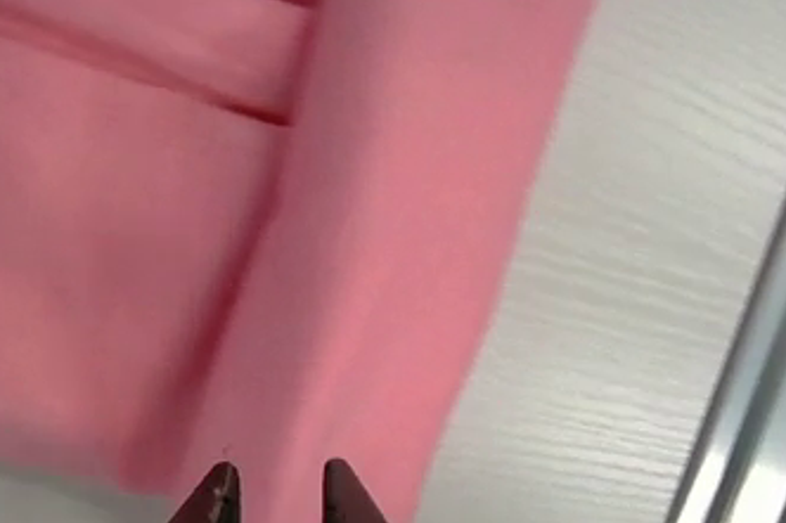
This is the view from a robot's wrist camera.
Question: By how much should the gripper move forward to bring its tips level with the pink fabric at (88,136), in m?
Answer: 0.078 m ahead.

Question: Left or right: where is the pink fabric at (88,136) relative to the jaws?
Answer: left

